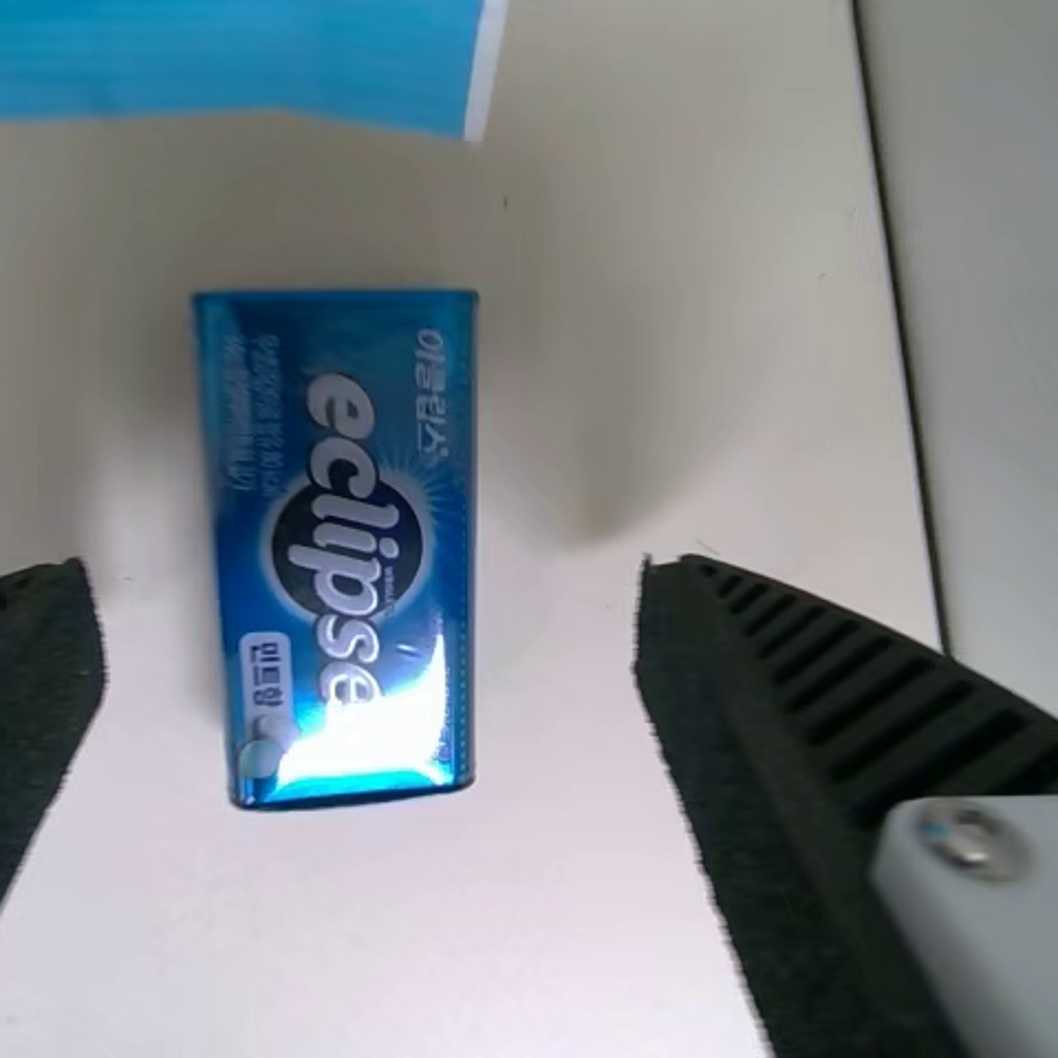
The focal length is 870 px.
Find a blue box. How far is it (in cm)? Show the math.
Location: (333, 395)
Edges: (334, 294), (343, 801)
Span in the image = √((343 − 334)² + (801 − 294)²) = 507 px
Real span ≈ 7.3 cm
Depth = focal length × real span ÷ span in the image = 870 × 7.3 ÷ 507 = 12.5 cm
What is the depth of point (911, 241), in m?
0.146
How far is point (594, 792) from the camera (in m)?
0.166
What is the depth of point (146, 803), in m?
0.151
